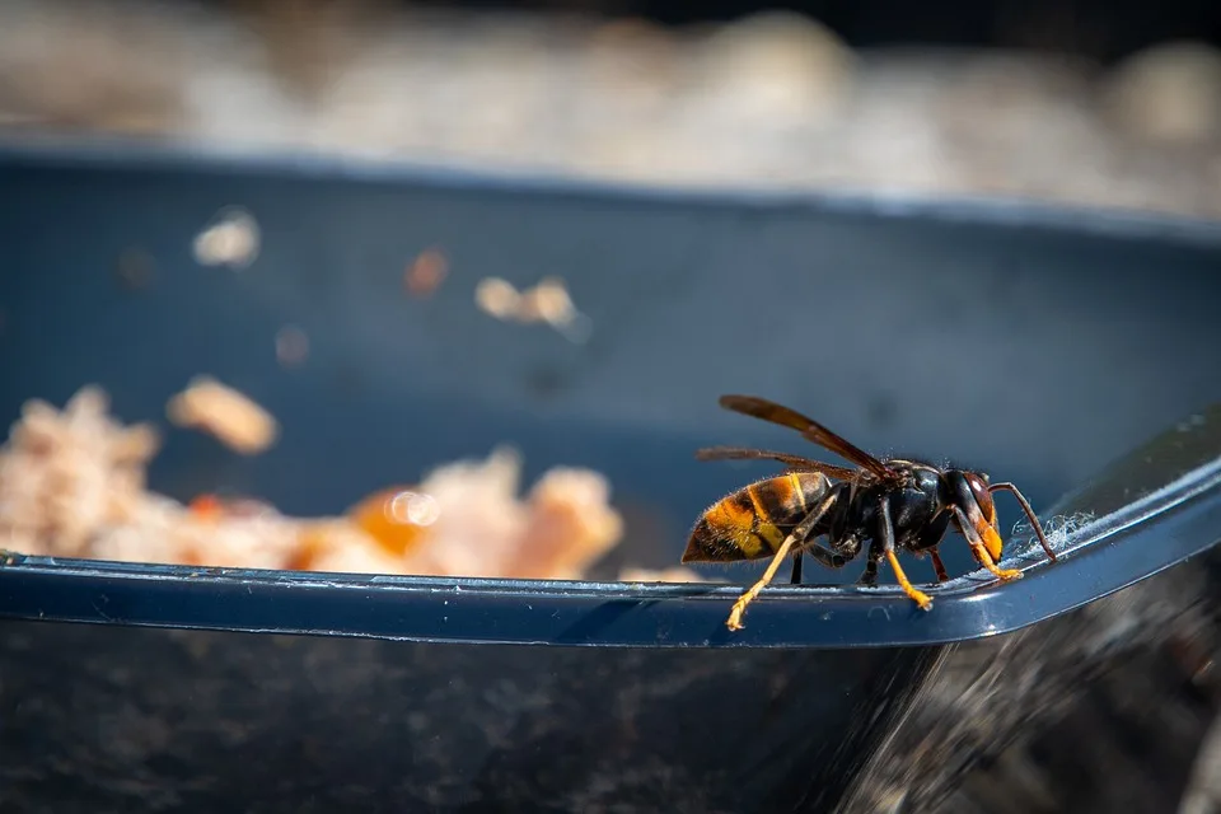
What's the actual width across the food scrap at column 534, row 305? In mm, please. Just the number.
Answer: 4
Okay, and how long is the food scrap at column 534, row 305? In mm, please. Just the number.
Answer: 11
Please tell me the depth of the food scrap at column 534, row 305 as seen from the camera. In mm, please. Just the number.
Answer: 186
